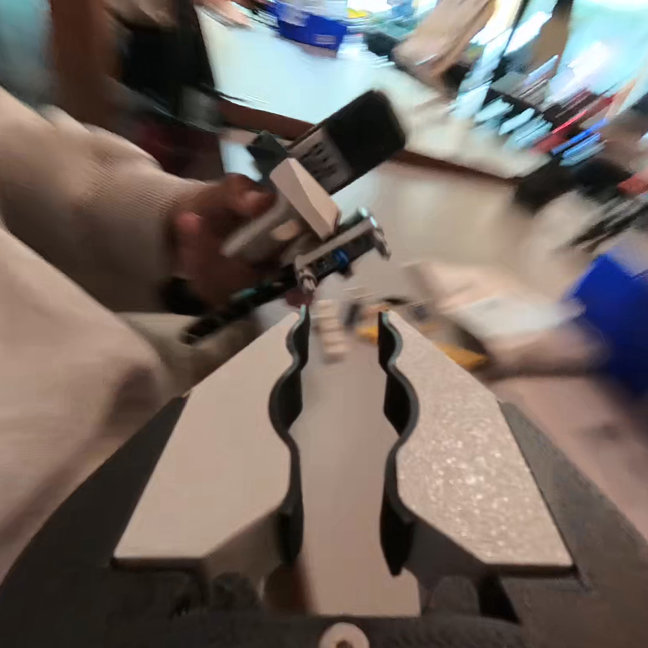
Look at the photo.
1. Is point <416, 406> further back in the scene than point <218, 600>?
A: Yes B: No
A
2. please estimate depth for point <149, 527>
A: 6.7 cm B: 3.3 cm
A
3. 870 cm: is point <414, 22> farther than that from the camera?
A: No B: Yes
A
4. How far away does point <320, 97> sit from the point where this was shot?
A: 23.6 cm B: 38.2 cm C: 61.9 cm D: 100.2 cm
D
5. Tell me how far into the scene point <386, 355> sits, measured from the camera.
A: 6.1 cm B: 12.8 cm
B
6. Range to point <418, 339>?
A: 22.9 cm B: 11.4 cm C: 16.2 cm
B
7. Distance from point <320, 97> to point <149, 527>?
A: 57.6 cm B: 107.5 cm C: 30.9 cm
B
